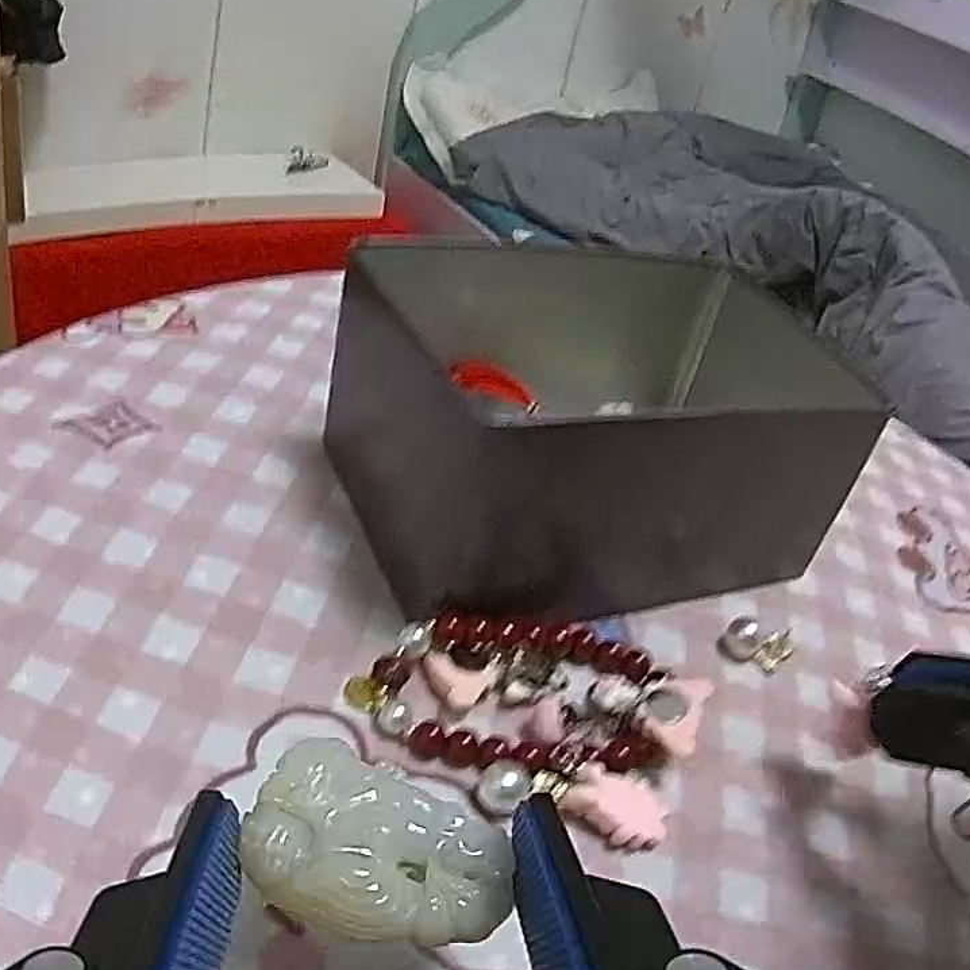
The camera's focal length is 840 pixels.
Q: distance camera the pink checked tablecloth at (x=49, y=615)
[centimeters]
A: About 19.9 cm.
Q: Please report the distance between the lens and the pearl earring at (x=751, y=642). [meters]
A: About 0.219 m.
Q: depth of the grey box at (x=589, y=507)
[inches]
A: About 7.5 in.
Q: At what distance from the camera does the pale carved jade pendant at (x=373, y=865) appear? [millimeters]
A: About 118 mm.
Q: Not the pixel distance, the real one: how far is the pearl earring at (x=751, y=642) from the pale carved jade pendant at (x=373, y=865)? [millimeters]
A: About 148 mm.
